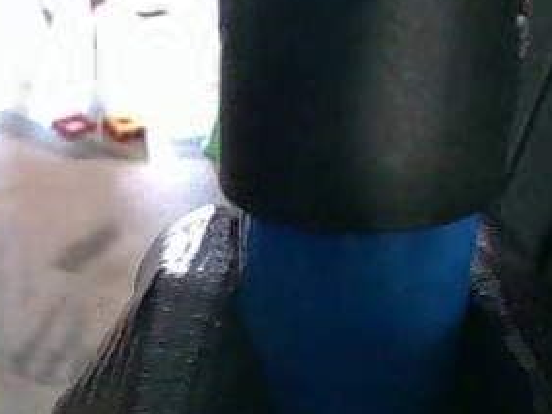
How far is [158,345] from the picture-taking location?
0.209 feet

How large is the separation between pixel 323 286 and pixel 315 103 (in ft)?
0.048

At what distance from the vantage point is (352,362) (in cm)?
6.5

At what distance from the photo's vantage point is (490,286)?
2.80 inches

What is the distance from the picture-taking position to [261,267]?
6.5 centimetres

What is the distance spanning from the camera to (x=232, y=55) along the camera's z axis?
0.206 ft

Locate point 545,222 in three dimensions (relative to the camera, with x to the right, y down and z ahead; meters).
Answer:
(0.217, 0.012, 0.646)

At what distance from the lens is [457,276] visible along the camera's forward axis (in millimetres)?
66

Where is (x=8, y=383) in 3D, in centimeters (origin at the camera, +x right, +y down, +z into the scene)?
(-37.3, 24.7, 109.7)

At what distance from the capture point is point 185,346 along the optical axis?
6.3cm

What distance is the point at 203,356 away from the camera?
0.205 feet

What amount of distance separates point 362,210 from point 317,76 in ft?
0.034

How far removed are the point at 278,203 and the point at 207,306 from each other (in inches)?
0.47

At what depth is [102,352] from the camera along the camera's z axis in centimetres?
6.9

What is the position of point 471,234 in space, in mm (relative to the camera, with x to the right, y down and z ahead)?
(16, 2, 65)

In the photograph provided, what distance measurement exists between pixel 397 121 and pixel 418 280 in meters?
0.013

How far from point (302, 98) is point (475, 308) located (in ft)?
0.085
